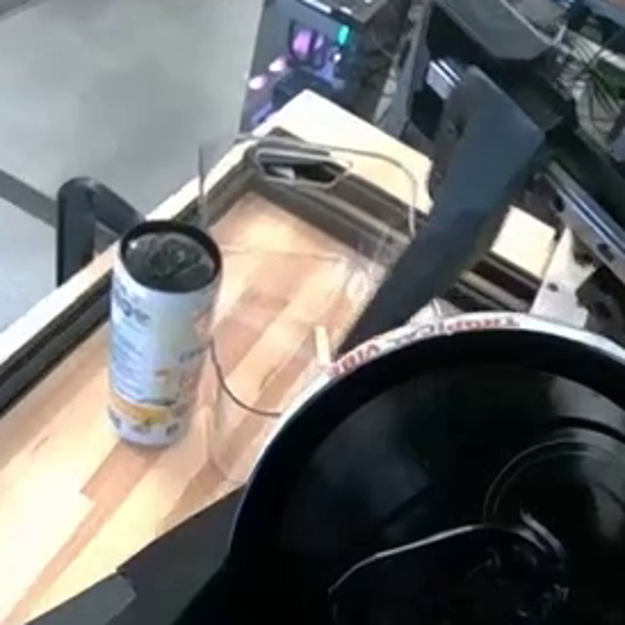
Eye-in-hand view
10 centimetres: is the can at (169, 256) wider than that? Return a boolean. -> False
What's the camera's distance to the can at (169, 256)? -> 39.6 centimetres.
